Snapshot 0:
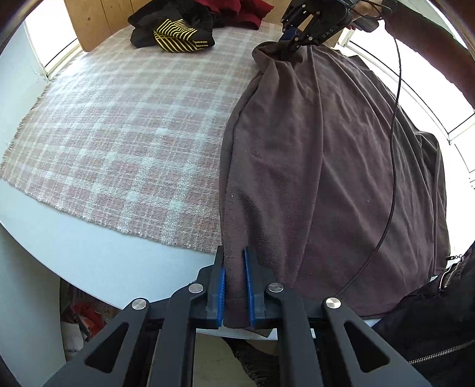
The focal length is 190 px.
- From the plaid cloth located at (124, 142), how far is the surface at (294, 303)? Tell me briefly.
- That's roughly 21.2 cm.
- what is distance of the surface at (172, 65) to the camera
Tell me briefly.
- Its depth is about 22.4 cm.
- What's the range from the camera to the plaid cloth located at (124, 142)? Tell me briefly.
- Approximately 17.5 cm.
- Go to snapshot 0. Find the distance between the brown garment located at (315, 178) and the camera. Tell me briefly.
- That's 16.7 cm.
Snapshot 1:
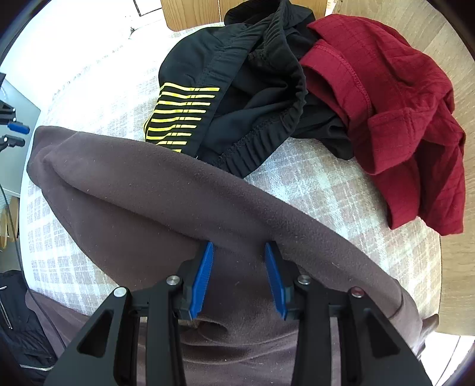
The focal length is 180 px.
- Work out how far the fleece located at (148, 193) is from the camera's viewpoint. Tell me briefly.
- Estimated at 11.7 cm.
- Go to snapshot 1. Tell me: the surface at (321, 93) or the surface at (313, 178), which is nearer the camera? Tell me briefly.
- That's the surface at (321, 93).
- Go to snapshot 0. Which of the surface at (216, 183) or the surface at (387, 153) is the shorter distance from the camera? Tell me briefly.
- Pretty sure it's the surface at (216, 183).
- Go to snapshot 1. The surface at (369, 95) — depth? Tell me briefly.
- Close to 10.5 cm.
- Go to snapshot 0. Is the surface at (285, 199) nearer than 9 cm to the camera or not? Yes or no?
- No
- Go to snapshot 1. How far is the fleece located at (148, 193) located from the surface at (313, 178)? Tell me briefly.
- About 13.4 cm, straight-line.
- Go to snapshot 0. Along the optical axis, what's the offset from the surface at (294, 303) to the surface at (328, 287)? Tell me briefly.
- My estimate is 8.6 cm.
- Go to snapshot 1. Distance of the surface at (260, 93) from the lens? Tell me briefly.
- The depth is 12.6 cm.
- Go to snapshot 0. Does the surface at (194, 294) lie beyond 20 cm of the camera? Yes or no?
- No
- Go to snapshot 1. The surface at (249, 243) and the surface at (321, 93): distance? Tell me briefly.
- Around 12.7 cm.
